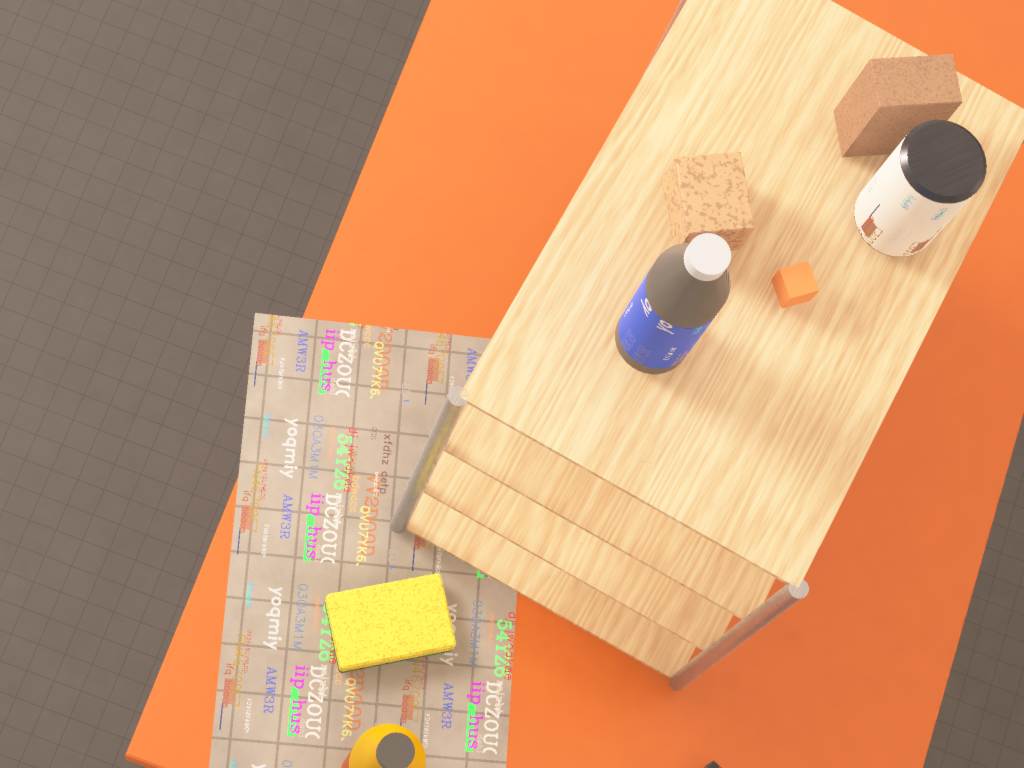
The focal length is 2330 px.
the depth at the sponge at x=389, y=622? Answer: About 2.05 m.
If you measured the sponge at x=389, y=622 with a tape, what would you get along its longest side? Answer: Roughly 0.11 m.
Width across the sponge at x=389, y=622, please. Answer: I'd put it at 0.07 m.
